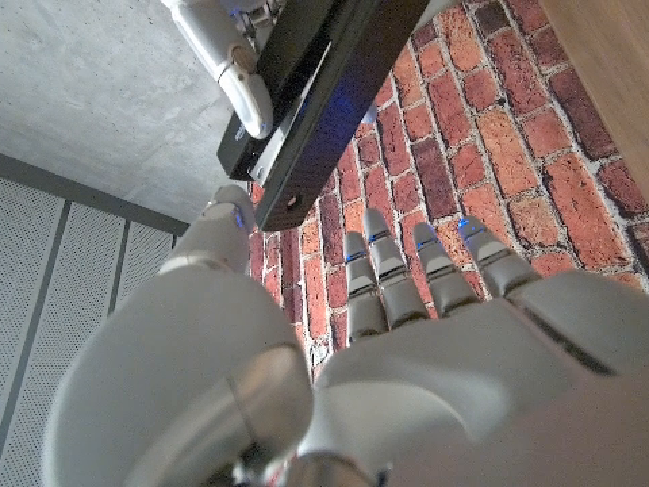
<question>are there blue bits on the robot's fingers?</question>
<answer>yes, there are small blue spots on them</answer>
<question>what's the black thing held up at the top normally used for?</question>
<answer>it's normally used for fastening sheets of paper together with staples.</answer>
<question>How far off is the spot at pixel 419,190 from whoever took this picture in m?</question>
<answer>0.635 m</answer>
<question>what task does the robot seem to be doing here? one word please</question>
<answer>grasping</answer>
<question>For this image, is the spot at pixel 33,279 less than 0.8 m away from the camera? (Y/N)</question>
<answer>N</answer>
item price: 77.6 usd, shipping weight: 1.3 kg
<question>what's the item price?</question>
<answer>the item price is 77.6 usd.</answer>
